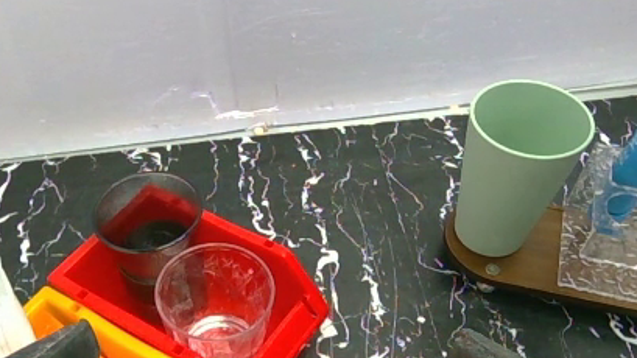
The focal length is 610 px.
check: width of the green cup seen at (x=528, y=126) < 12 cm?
Yes
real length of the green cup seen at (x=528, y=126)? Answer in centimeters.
About 14.0 cm
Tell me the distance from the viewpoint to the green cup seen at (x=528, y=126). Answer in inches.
About 19.0 in
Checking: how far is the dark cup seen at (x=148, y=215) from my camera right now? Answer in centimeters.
About 50.0 cm
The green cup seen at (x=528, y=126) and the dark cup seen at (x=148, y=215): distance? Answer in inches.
About 12.3 in
